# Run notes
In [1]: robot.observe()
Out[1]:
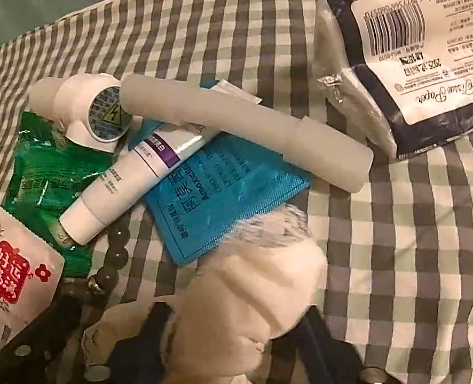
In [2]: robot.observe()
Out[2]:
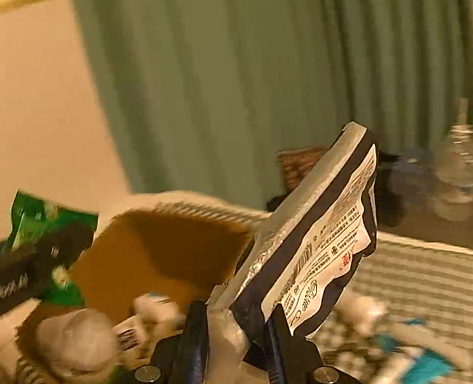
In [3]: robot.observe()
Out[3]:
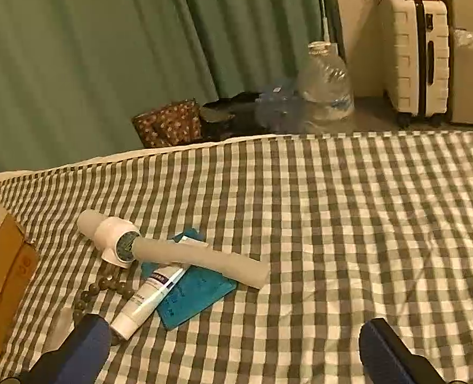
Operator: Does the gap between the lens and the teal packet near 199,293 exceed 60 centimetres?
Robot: no
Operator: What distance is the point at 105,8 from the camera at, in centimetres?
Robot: 113.5 centimetres
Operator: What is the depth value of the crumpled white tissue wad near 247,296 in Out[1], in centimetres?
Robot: 7.9 centimetres
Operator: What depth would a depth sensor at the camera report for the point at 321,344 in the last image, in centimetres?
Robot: 19.3 centimetres
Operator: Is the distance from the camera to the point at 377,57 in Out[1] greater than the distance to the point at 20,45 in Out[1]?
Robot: no
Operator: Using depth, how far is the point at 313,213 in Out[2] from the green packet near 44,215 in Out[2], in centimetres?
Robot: 15.3 centimetres
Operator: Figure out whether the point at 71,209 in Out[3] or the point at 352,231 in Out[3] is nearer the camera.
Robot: the point at 352,231 in Out[3]
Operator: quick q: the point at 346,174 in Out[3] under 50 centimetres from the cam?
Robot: yes
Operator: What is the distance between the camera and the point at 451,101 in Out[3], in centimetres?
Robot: 121.4 centimetres
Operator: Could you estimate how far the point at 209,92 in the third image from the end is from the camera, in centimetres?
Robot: 13.6 centimetres
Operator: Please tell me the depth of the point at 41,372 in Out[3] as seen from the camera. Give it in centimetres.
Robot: 6.4 centimetres
